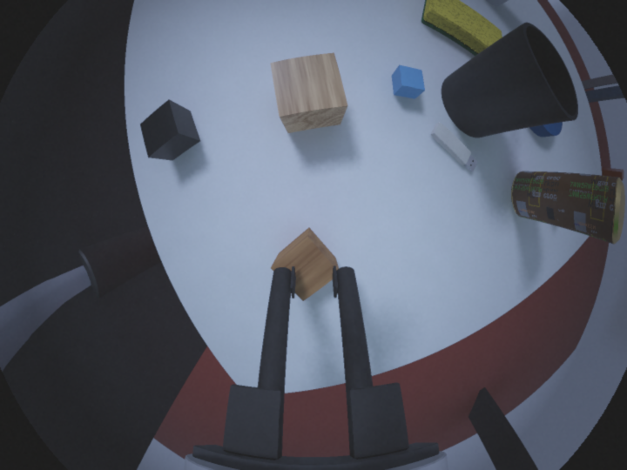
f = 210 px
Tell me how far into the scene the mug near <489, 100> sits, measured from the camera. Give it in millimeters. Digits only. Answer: 90
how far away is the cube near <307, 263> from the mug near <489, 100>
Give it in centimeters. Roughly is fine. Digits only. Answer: 18
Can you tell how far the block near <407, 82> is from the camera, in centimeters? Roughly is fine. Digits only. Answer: 12
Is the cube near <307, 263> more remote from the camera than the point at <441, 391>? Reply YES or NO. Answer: NO
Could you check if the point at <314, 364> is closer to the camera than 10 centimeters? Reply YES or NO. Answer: NO
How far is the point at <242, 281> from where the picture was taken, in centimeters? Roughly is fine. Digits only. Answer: 18
